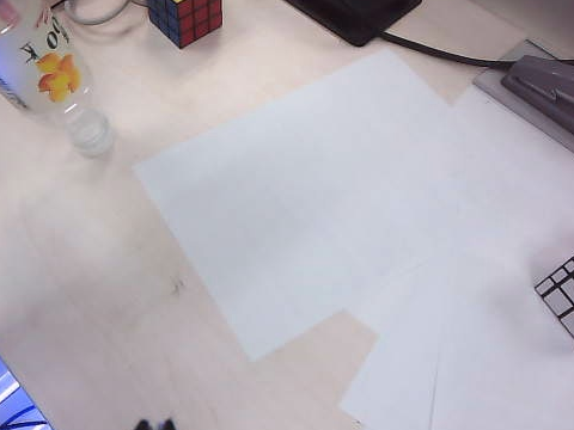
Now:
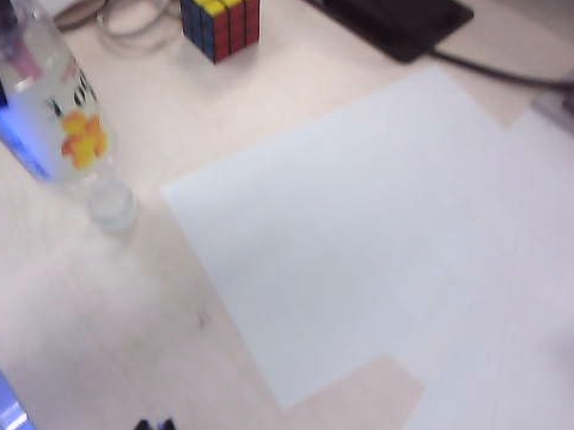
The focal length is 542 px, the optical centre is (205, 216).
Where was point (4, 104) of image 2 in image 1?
moved
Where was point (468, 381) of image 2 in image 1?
[412, 332]
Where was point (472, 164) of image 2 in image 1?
[418, 139]
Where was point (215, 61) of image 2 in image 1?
[181, 46]
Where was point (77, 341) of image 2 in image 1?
[60, 310]
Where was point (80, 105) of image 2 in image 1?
moved
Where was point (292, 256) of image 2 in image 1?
[257, 226]
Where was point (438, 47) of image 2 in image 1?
[389, 30]
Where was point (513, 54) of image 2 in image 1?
[456, 36]
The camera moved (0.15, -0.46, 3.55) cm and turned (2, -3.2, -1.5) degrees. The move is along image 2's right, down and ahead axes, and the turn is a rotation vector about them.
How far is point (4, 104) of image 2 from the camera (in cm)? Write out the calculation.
Match in image 1: it moved, so can't triangulate
Depth by eye: about 29.3 cm
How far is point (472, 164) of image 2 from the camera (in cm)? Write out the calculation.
Match in image 1: (418, 139)
Lens distortion: small
With the camera's turn undone = (418, 139) rotated by (-2, 3.2, 1.5) degrees = (455, 163)
Disparity in x = 455 - 472 = -17 px
Pixels from centre = 455 - 205 = 250 px
Depth = (focal length * move right - pixels from centre * move ahead) / disparity = (542 * 0.15 - 250 * 3.55) / (-17) = (81.3 - 887.5) / (-17) = -806.2 / (-17) = 47.4 cm
